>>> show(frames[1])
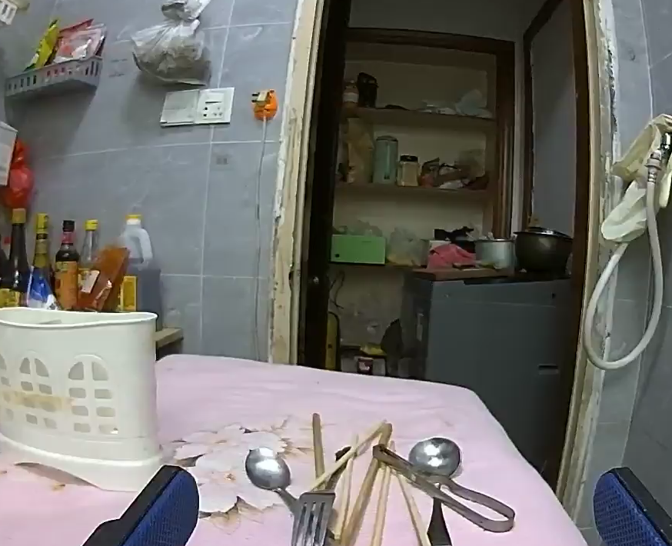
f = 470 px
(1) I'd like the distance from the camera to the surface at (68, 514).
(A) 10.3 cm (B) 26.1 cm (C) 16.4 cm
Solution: B
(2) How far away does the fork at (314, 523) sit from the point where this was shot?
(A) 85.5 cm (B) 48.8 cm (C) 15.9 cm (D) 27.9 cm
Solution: D
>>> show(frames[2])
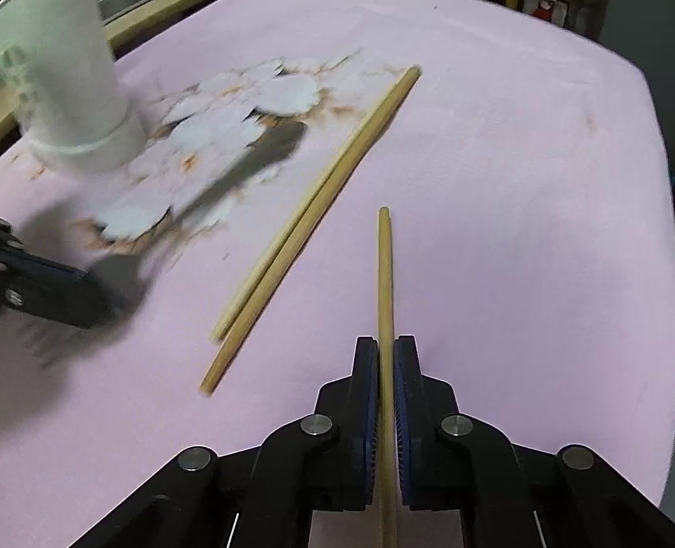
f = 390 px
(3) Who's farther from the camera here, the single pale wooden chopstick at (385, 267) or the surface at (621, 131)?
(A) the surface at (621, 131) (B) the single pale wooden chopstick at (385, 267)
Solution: A
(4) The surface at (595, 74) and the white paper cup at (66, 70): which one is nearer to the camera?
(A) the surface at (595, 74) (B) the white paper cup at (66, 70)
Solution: B
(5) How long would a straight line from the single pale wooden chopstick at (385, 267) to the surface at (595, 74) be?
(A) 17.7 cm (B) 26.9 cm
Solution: B
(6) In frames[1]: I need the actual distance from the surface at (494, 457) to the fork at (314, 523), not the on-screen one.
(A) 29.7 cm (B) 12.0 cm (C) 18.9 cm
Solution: C
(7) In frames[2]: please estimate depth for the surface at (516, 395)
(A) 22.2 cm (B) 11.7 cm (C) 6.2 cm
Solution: B
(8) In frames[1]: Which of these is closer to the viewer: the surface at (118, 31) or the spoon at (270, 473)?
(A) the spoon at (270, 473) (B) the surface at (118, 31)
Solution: A
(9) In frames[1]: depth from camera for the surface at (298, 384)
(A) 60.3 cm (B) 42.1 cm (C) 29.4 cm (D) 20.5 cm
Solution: A
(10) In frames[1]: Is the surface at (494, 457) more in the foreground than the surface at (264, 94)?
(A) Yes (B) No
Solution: A
